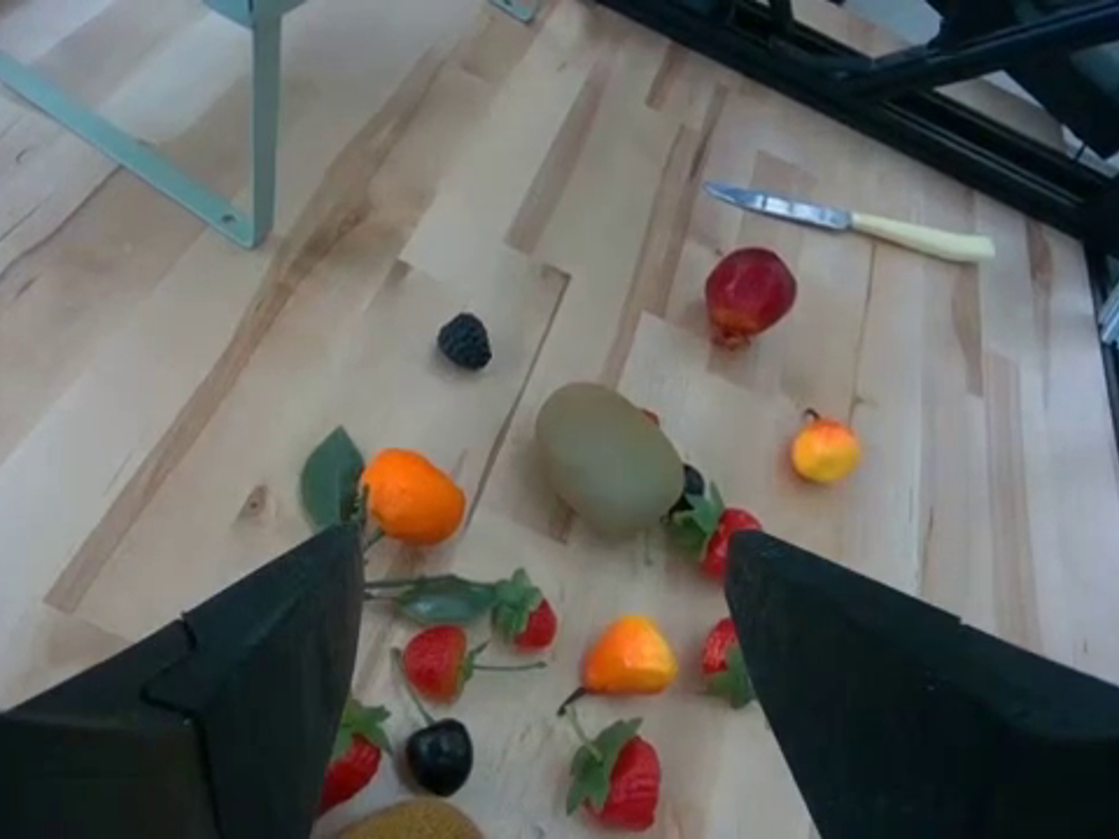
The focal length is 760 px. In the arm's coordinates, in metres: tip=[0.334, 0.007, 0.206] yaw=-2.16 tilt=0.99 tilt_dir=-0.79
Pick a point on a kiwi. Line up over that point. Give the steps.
Kiwi: pixel (614, 455)
Going straight down, the gripper lands at: (357, 780)
Error right in the image ~ 0.090 m
Error up in the image ~ 0.124 m
Image right, in the arm's axes = (cos(yaw), sin(yaw)) = (cos(-2.16), sin(-2.16)) = (-0.556, -0.831)
Image up, in the arm's axes = (-sin(yaw), cos(yaw)) = (0.831, -0.556)
Move = error right * image right + error up * image up = 0.090 * (-0.556, -0.831) + 0.124 * (0.831, -0.556) = (0.053, -0.144) m
Target = tip + move = (0.334, 0.007) + (0.053, -0.144) = (0.387, -0.137) m
Distance to move = sqrt(0.053**2 + (-0.144)**2) = 0.153 m
Already lined up (within 0.02 m)? 0.153 >= 0.02, so no
